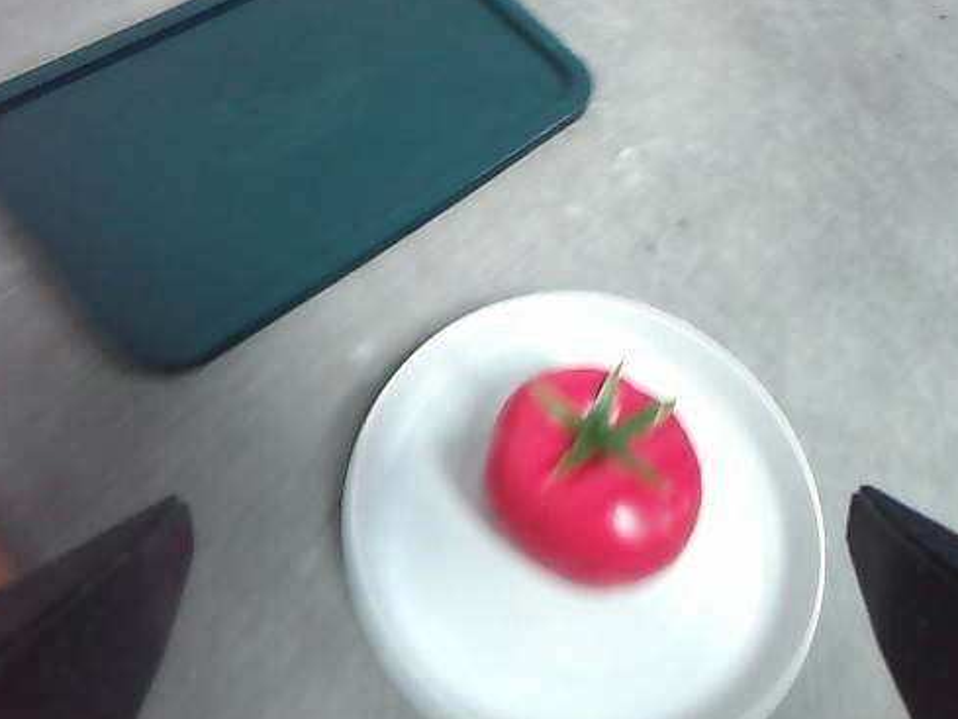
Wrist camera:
Which of these is nearer to the robot's fingertips: the tomato or the plate at (545, 672)?
That's the tomato.
